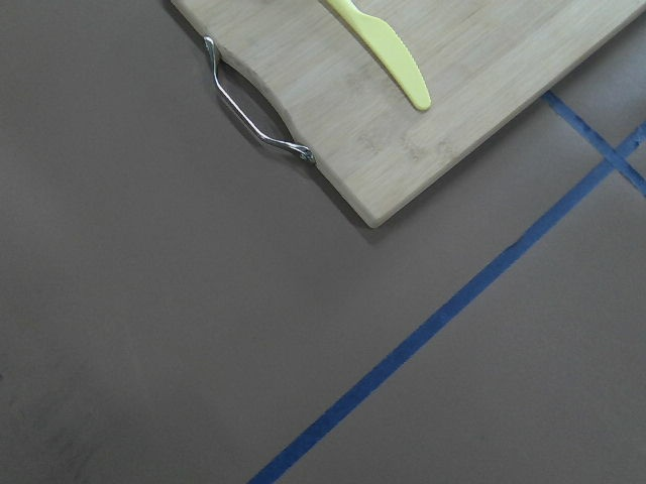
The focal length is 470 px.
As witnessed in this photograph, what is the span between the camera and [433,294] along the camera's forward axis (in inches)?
11.74

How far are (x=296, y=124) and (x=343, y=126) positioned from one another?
0.101 ft

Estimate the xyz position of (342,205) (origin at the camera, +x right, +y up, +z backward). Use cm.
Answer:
(1.3, 2.6, -31.0)

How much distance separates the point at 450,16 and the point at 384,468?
0.982ft

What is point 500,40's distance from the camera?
0.324m

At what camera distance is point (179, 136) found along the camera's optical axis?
1.044 ft

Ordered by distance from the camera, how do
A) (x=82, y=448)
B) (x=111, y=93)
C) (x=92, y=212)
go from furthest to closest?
(x=111, y=93) → (x=92, y=212) → (x=82, y=448)

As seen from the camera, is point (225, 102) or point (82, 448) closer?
point (82, 448)

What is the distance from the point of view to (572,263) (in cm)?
30.6

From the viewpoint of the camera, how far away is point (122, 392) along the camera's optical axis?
279 mm

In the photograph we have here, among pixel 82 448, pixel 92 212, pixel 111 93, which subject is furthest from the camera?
pixel 111 93

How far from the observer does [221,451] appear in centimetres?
27.3

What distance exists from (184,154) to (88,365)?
145 mm

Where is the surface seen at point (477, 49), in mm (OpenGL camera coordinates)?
(106, 134, -321)

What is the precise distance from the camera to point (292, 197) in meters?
0.311

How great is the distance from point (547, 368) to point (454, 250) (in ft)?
0.300

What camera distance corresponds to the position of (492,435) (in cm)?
28.0

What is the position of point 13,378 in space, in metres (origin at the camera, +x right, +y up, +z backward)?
(-0.185, -0.080, -0.279)

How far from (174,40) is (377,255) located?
0.211 meters

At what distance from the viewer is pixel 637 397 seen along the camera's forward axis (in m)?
0.288

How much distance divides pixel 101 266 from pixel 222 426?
0.408 feet

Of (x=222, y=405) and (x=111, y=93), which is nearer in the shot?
(x=222, y=405)

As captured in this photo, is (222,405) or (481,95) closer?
(222,405)
